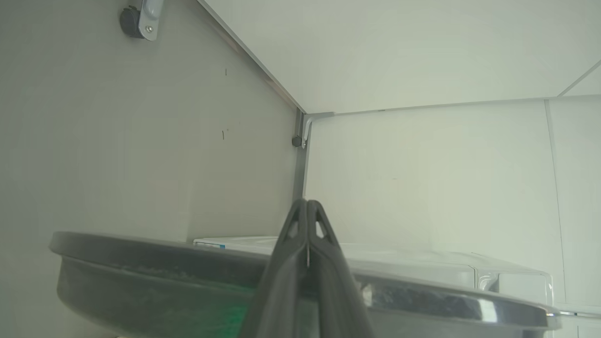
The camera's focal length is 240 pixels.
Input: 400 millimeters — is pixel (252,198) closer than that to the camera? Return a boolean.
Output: False
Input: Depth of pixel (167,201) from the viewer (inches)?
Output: That's 23.6 inches.
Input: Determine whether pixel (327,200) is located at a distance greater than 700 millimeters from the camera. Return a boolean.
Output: True
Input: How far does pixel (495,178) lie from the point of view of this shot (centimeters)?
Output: That's 85.5 centimeters.
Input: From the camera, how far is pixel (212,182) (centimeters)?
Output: About 74.4 centimeters from the camera.
